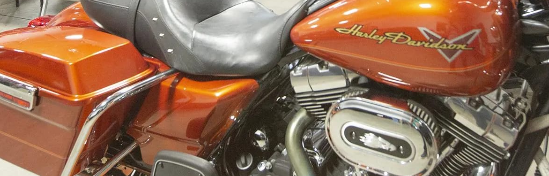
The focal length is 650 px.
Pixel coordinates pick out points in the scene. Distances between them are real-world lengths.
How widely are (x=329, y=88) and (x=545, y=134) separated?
47cm

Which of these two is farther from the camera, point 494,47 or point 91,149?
point 91,149

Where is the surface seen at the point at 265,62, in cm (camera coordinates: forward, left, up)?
(152, 2, 6)

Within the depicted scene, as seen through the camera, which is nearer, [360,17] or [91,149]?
[360,17]

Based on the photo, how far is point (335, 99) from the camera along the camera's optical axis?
1426 mm

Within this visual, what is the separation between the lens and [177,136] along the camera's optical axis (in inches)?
67.0

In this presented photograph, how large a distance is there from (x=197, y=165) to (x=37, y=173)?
468mm

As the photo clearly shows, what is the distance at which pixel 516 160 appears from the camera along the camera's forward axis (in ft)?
4.54

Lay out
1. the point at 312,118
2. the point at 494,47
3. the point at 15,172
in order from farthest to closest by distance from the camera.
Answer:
the point at 15,172 > the point at 312,118 > the point at 494,47

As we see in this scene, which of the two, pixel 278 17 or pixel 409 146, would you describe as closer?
pixel 409 146

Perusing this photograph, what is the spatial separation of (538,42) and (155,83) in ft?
2.95

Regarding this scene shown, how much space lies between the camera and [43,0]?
201 inches

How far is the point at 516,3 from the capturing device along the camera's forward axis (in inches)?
50.1

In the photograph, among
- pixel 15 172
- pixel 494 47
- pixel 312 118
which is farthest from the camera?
pixel 15 172

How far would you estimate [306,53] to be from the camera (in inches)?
58.4

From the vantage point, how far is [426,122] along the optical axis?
1279 mm

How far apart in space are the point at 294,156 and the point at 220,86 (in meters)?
0.26

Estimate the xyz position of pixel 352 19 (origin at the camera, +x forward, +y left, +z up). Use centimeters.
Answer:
(129, -16, 14)

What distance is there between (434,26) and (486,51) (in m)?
0.11

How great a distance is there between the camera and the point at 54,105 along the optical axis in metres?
1.65

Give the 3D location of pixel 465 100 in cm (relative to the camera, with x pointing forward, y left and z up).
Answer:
(127, -38, -2)

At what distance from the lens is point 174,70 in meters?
1.67

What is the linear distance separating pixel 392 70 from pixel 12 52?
1.02 meters
